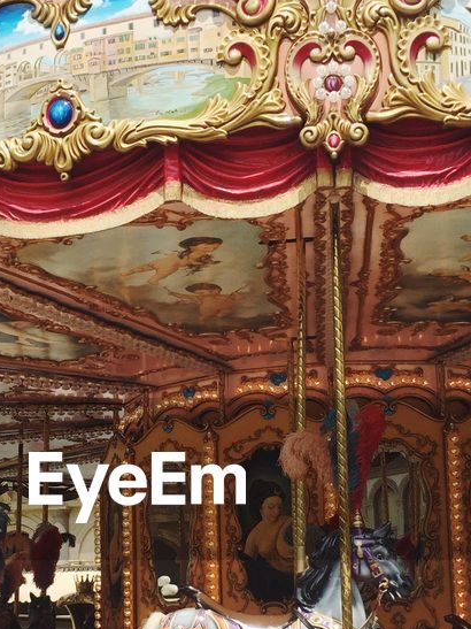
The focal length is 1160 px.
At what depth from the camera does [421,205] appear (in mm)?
5592

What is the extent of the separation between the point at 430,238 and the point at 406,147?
65.8 inches

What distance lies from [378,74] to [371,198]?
0.60 metres

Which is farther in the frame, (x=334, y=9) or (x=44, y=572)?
(x=44, y=572)

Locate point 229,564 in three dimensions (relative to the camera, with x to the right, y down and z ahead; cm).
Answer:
(-4, 200, 919)

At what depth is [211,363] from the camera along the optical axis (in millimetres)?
9750

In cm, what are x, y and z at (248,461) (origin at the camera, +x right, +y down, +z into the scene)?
(11, 119, 937)

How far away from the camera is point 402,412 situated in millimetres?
9618

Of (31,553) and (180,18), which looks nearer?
(180,18)

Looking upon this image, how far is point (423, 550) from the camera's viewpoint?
9.25m

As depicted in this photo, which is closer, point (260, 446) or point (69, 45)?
point (69, 45)

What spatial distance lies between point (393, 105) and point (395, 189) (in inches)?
15.1

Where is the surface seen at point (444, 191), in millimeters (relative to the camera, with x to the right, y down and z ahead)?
(956, -553, 5581)

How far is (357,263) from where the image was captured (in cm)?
766

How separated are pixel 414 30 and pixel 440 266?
99.4 inches

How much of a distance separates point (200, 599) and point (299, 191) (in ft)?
8.16

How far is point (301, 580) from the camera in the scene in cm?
665

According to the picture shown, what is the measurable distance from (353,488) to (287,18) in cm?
290

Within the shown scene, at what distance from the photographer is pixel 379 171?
5586mm

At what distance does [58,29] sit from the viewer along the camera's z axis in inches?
223

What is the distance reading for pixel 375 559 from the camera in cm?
667

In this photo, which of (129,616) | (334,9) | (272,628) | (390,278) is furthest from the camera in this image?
(129,616)

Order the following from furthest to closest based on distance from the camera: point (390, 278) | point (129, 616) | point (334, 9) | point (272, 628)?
point (129, 616) > point (390, 278) > point (272, 628) > point (334, 9)
